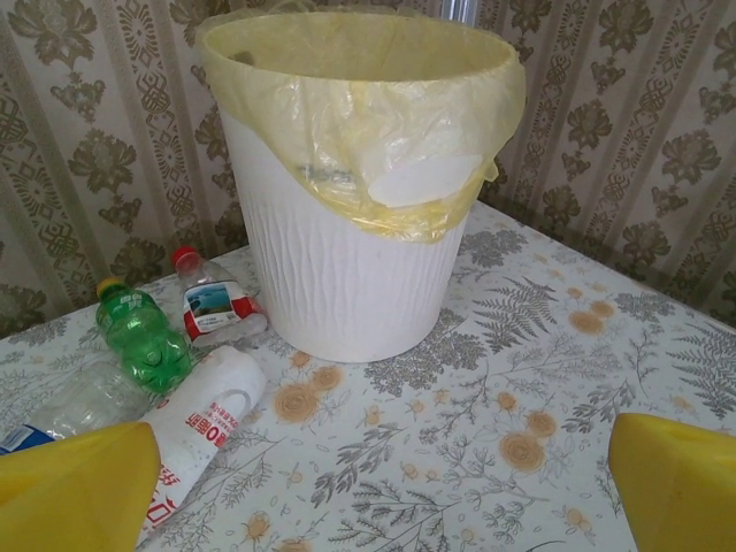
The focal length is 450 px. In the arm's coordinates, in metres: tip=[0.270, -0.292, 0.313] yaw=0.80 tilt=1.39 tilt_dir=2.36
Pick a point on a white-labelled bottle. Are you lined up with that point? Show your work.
White-labelled bottle: at (205, 420)
Spot straight below the gripper: below the image
Error right in the image ≈ -0.136 m
Error up in the image ≈ 0.179 m
Image right, in the arm's axes = (cos(yaw), sin(yaw)) = (cos(0.80), sin(0.80)) = (0.697, 0.717)
Image up, in the arm's axes = (-sin(yaw), cos(yaw)) = (-0.717, 0.697)
Move = error right · image right + error up · image up = -0.136 · (0.697, 0.717) + 0.179 · (-0.717, 0.697) = (-0.223, 0.027) m
New position = tip + move = (0.270, -0.292) + (-0.223, 0.027) = (0.047, -0.265) m
Distance to move = √((-0.223)² + 0.027²) = 0.225 m
Lined up (within 0.02 m)? 0.225 ≥ 0.02, so no
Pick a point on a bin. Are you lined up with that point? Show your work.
Bin: at (345, 276)
Spot straight below the gripper: below the image
Error right in the image ≈ -0.020 m
Error up in the image ≈ 0.266 m
Image right, in the arm's axes = (cos(yaw), sin(yaw)) = (cos(0.80), sin(0.80)) = (0.697, 0.717)
Image up, in the arm's axes = (-sin(yaw), cos(yaw)) = (-0.717, 0.697)
Move = error right · image right + error up · image up = -0.020 · (0.697, 0.717) + 0.266 · (-0.717, 0.697) = (-0.205, 0.171) m
New position = tip + move = (0.270, -0.292) + (-0.205, 0.171) = (0.065, -0.121) m
Distance to move = √((-0.205)² + 0.171²) = 0.267 m
Lined up (within 0.02 m)? 0.267 ≥ 0.02, so no
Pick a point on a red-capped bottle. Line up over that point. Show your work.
Red-capped bottle: at (216, 308)
Spot straight below the gripper: below the image
Error right in the image ≈ -0.165 m
Error up in the image ≈ 0.321 m
Image right, in the arm's axes = (cos(yaw), sin(yaw)) = (cos(0.80), sin(0.80)) = (0.697, 0.717)
Image up, in the arm's axes = (-sin(yaw), cos(yaw)) = (-0.717, 0.697)
Move = error right · image right + error up · image up = -0.165 · (0.697, 0.717) + 0.321 · (-0.717, 0.697) = (-0.345, 0.105) m
New position = tip + move = (0.270, -0.292) + (-0.345, 0.105) = (-0.075, -0.187) m
Distance to move = √((-0.345)² + 0.105²) = 0.361 m
Lined up to begin with (within 0.02 m)? 0.361 ≥ 0.02, so no
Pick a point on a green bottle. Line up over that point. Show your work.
Green bottle: at (144, 345)
Spot straight below the gripper: below the image
Error right in the image ≈ -0.211 m
Error up in the image ≈ 0.247 m
Image right, in the arm's axes = (cos(yaw), sin(yaw)) = (cos(0.80), sin(0.80)) = (0.697, 0.717)
Image up, in the arm's axes = (-sin(yaw), cos(yaw)) = (-0.717, 0.697)
Move = error right · image right + error up · image up = -0.211 · (0.697, 0.717) + 0.247 · (-0.717, 0.697) = (-0.324, 0.021) m
New position = tip + move = (0.270, -0.292) + (-0.324, 0.021) = (-0.054, -0.271) m
Distance to move = √((-0.324)² + 0.021²) = 0.325 m
Lined up to begin with (within 0.02 m)? 0.325 ≥ 0.02, so no
